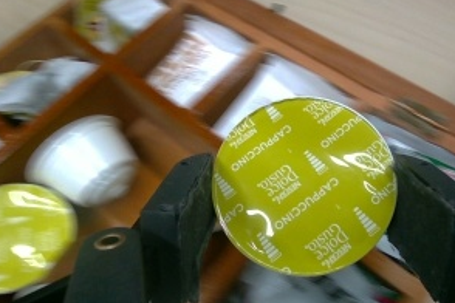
- is the lid at (304, 189) thinner than 2 cm across
- no
- Checking: how far is the lid at (304, 189) from my camera right now? No need to be exact.
- About 8 cm.
